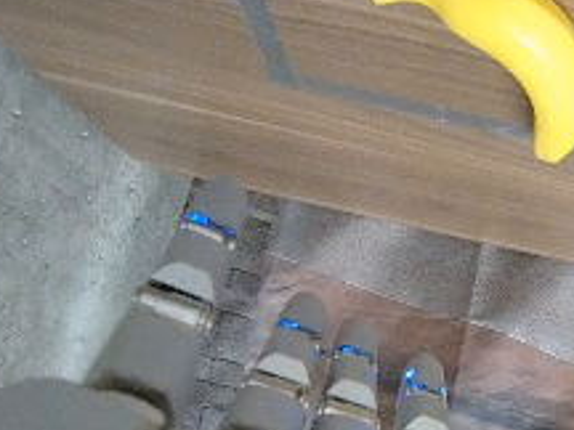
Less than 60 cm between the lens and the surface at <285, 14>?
yes
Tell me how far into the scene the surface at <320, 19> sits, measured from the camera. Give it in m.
The camera is 0.37 m from the surface at <320, 19>.
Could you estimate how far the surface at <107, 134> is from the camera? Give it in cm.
It's about 68 cm away.
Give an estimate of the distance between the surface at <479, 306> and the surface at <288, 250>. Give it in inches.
roughly 9 in
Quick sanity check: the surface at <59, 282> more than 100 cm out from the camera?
no
